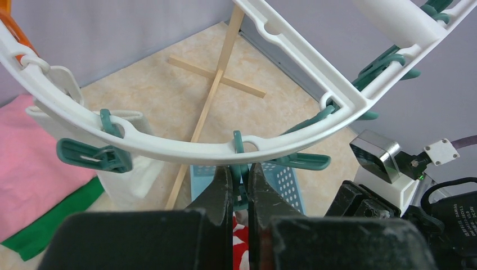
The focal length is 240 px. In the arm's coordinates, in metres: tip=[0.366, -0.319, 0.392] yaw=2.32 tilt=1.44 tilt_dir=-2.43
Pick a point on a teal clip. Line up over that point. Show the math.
Teal clip: pixel (242, 188)
Spot straight below the gripper: (242, 166)
Error right in the image ~ -0.006 m
Error up in the image ~ -0.021 m
Image right, in the arm's axes = (cos(yaw), sin(yaw)) = (cos(2.32), sin(2.32)) = (-0.681, 0.732)
Image up, in the arm's axes = (-sin(yaw), cos(yaw)) = (-0.732, -0.681)
Move = error right * image right + error up * image up = -0.006 * (-0.681, 0.732) + (-0.021) * (-0.732, -0.681) = (0.019, 0.010) m
New position = tip + move = (0.366, -0.319) + (0.019, 0.010) = (0.385, -0.309) m
Length of the move = sqrt(0.019**2 + 0.010**2) = 0.021 m
Lined up before moving (within 0.02 m)? 0.021 >= 0.02, so no
